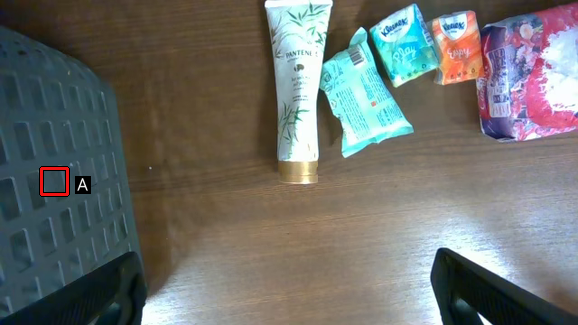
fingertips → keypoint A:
23 cm
